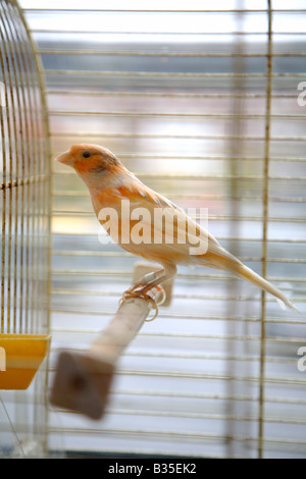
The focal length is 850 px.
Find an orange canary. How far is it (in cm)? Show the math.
Position in the image: (142, 197)
Edges: (62, 154), (295, 309)
Apparent size = √((295 − 62)² + (309 − 154)²) = 280 px
Real size ≈ 13.0 cm
Distance from the camera = focal length × real size / apparent size = 850 × 13.0 / 280 = 39.5 cm
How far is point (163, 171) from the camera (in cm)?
43.3
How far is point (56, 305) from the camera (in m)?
0.452
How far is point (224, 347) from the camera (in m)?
0.440
